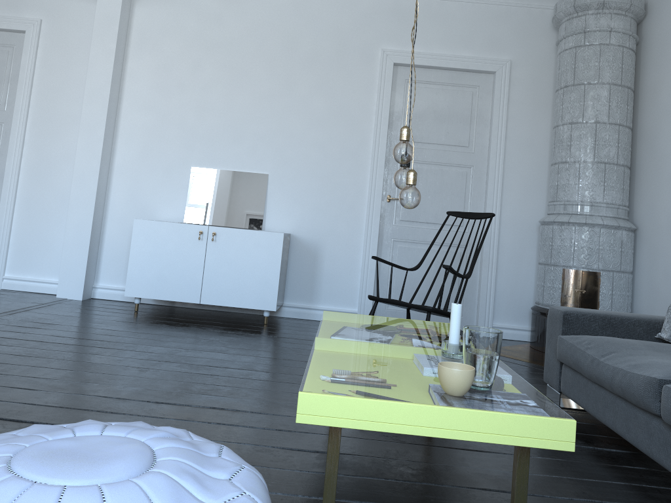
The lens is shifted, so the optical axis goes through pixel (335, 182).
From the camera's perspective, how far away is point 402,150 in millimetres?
1958

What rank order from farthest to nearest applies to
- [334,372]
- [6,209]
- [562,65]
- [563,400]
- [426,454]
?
1. [334,372]
2. [6,209]
3. [562,65]
4. [563,400]
5. [426,454]

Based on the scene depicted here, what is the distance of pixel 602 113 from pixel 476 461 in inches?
130

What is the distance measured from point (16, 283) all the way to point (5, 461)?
16.1 feet

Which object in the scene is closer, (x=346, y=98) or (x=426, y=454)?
(x=426, y=454)

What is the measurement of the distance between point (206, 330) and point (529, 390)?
584 cm

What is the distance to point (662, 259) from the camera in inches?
164

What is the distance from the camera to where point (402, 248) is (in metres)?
5.14

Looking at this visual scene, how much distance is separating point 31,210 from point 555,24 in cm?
492

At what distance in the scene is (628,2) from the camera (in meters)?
4.55

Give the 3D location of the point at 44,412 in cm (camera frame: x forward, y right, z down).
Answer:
(212, -107, 85)

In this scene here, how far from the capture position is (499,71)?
5187 millimetres

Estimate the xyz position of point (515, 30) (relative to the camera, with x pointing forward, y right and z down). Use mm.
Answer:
(5251, 1637, -1387)

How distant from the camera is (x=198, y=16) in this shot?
5.32 m

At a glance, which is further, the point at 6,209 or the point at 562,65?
the point at 6,209

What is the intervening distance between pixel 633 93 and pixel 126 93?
14.5ft

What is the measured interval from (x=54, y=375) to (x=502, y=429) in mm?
2154

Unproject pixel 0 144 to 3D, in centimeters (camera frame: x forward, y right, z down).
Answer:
(529, -307, -35)

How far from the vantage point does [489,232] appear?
5054 millimetres

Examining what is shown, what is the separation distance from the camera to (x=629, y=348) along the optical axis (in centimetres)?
252

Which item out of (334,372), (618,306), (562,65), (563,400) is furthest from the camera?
(334,372)

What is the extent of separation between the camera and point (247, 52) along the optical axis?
17.3ft

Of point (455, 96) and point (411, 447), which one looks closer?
point (411, 447)
